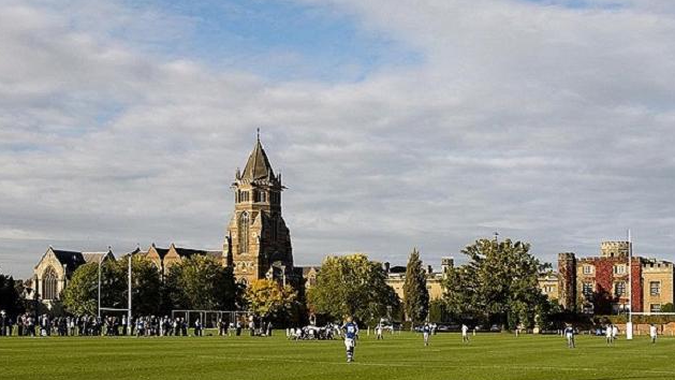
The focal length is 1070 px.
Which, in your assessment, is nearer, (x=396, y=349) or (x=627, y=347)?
(x=396, y=349)

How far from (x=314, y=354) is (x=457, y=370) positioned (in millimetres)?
11645

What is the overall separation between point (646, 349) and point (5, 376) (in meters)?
43.0

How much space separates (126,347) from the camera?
52.5 metres

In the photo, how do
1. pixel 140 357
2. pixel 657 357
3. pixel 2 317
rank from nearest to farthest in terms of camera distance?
pixel 140 357 → pixel 657 357 → pixel 2 317

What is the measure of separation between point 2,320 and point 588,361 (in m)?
43.4

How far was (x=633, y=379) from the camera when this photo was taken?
112 ft

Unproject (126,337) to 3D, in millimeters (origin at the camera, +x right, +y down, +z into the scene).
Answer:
(-14554, 10160, 73624)

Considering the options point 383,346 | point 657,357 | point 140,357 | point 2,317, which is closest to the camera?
point 140,357

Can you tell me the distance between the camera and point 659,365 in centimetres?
4342

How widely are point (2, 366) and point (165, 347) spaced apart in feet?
61.4

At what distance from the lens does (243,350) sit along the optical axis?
166ft

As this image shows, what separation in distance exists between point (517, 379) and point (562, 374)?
3.71 meters

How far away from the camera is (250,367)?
36579 millimetres

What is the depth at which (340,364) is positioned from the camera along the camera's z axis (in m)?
39.3

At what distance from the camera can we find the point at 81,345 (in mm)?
54573

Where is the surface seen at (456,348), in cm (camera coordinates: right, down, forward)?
(671, 891, 6011)

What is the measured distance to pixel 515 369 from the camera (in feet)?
124

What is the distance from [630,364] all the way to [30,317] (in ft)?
161

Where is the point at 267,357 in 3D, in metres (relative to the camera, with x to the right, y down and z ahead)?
(-2.83, 6.82, 43.40)

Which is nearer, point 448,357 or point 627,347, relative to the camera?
point 448,357

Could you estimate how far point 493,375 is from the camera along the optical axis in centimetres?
3451
